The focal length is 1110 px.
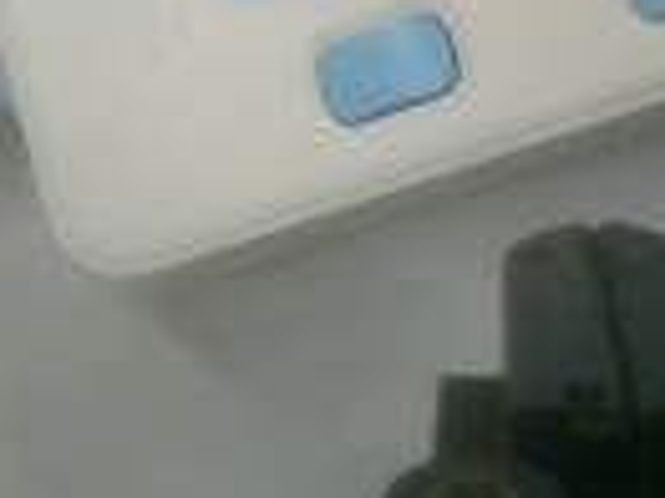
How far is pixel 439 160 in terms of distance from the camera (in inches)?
5.65

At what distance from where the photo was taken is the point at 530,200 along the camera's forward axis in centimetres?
16.9

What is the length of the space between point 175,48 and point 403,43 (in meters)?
0.031

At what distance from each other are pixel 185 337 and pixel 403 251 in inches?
1.48

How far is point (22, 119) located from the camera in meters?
0.157

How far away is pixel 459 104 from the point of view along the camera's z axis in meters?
0.143

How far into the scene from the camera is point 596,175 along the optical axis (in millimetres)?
166

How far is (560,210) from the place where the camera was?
0.168 m

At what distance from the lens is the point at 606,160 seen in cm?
16.6

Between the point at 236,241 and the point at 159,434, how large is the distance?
46 mm

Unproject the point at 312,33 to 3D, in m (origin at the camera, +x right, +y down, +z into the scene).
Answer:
(-0.002, -0.028, 0.148)

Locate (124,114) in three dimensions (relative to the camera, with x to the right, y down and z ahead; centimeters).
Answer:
(-2.7, -1.8, 15.3)

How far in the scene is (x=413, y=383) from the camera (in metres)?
0.172

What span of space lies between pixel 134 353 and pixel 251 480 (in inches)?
1.08

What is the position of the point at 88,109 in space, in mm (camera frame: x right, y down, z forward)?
(-32, -19, 154)

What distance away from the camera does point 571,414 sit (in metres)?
0.080

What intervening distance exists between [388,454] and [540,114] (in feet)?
0.202
